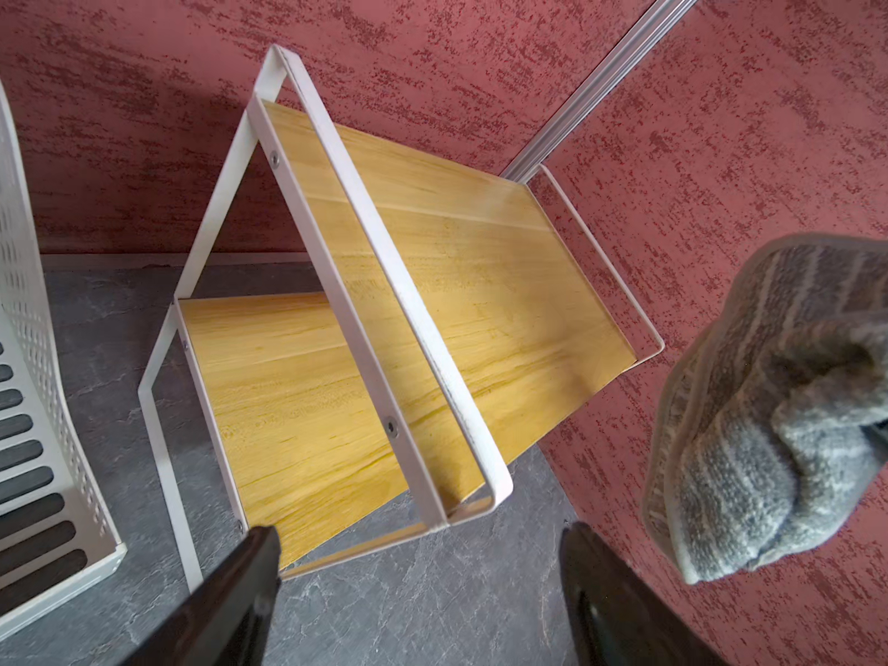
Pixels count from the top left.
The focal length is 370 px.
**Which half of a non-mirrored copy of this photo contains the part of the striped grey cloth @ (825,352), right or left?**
right

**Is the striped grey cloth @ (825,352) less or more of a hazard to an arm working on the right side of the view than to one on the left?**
more

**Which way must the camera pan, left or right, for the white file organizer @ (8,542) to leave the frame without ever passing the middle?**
right

